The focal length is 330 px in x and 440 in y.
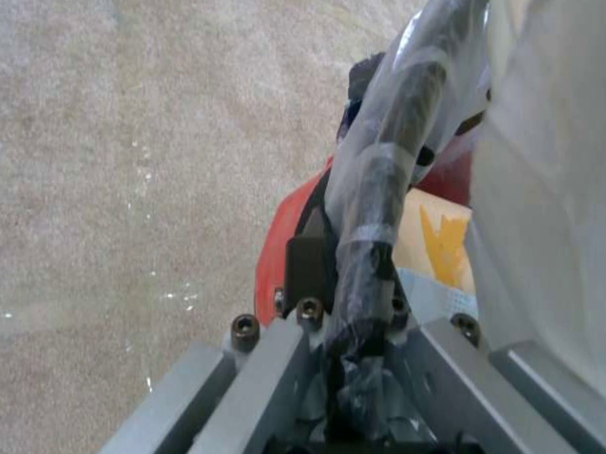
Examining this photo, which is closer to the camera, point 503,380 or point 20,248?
point 503,380

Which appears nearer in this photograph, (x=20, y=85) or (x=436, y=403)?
(x=436, y=403)

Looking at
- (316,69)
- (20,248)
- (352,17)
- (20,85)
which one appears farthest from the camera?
(352,17)

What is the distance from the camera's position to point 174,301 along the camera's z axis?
0.426 metres

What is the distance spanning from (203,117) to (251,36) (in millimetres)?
223

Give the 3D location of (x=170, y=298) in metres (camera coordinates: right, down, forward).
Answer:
(-0.175, 0.071, 0.425)

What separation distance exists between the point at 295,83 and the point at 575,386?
26.72 inches

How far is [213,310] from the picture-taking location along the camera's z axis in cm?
44.4

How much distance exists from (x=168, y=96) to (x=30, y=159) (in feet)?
0.669

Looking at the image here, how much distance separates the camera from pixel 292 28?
0.774 m

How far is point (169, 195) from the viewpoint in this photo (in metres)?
0.474

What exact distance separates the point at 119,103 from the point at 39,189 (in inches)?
5.79

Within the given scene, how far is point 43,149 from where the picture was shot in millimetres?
418

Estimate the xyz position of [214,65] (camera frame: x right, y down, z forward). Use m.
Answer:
(-0.166, -0.226, 0.604)

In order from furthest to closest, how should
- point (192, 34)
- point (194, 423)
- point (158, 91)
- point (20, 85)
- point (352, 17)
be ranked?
point (352, 17), point (192, 34), point (158, 91), point (20, 85), point (194, 423)

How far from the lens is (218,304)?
450 mm

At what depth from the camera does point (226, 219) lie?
1.642 ft

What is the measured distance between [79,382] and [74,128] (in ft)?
0.851

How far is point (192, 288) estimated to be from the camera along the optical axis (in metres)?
0.441

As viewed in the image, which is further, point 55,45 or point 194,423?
point 55,45

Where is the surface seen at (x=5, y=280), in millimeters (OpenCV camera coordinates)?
(-331, 45, 355)

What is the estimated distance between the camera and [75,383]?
352 millimetres

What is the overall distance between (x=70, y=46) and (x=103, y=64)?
47 mm
